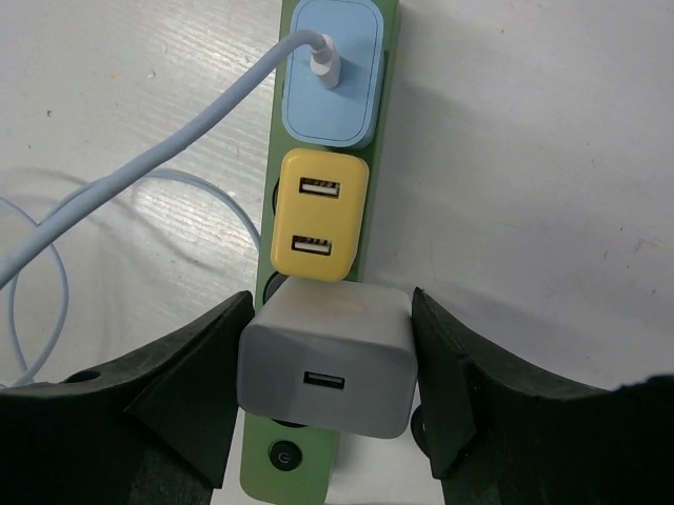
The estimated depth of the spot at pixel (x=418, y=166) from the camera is 19.3 centimeters.
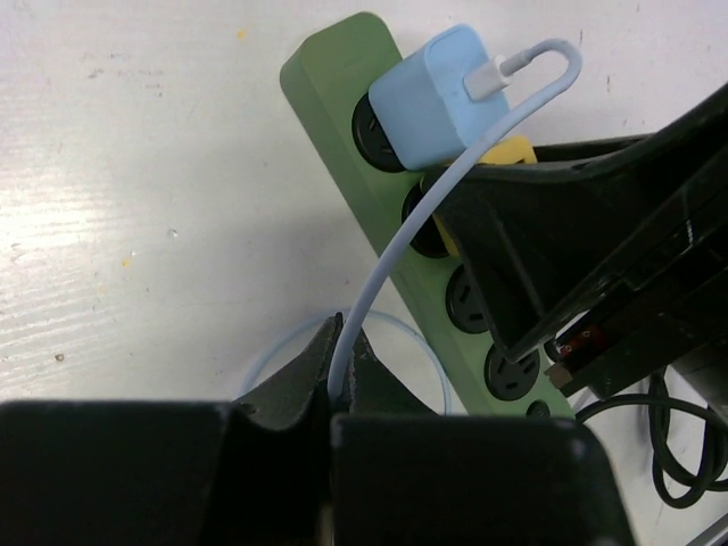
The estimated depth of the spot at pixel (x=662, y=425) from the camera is 31.5 centimeters.
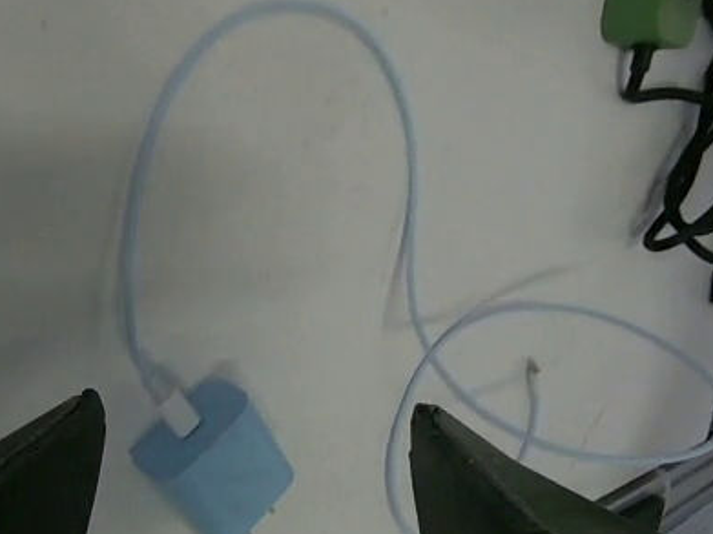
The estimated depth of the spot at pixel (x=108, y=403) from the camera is 22.4 centimeters.
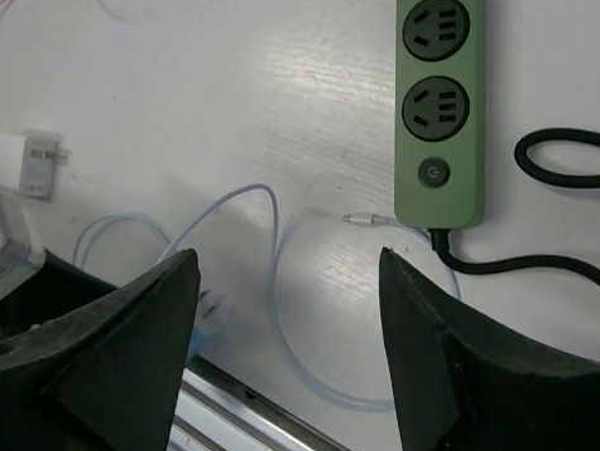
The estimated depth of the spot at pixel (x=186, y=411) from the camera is 38.7 centimeters.
